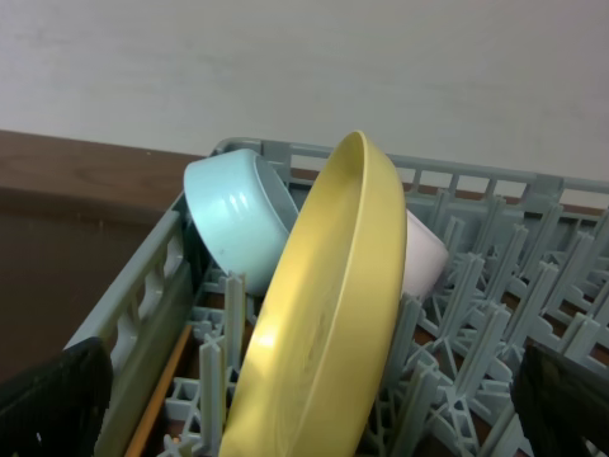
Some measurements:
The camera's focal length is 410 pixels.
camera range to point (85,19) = 538 mm.
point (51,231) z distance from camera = 418 mm.
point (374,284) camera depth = 111 mm.
